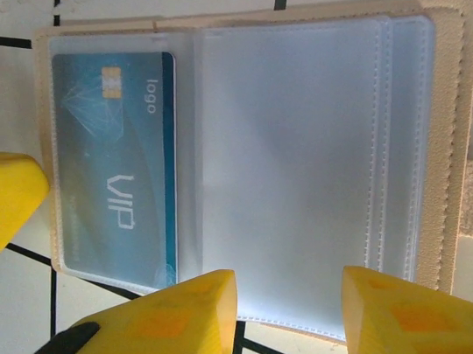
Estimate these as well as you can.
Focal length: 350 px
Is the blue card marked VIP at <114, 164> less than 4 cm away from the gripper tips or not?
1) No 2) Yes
1
